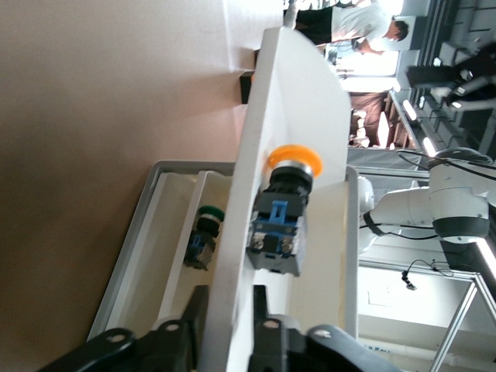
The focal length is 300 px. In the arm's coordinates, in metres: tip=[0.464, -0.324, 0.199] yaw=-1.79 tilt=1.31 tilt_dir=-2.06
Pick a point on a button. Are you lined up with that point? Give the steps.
Button: pixel (280, 216)
Where the gripper would land if it went straight down: left of the picture
Error right in the picture ≈ 0.030 m
Error up in the picture ≈ 0.040 m
Picture right, in the arm's axes = (cos(yaw), sin(yaw)) = (cos(-1.79), sin(-1.79)) = (-0.217, -0.976)
Picture up, in the arm's axes = (-sin(yaw), cos(yaw)) = (0.976, -0.217)
Move = error right × picture right + error up × picture up = 0.030 × (-0.217, -0.976) + 0.040 × (0.976, -0.217) = (0.033, -0.038) m
New position = tip + move = (0.464, -0.324) + (0.033, -0.038) = (0.497, -0.362) m
Distance to move = √(0.033² + (-0.038)²) = 0.050 m
Lined up (within 0.02 m)? 0.050 ≥ 0.02, so no
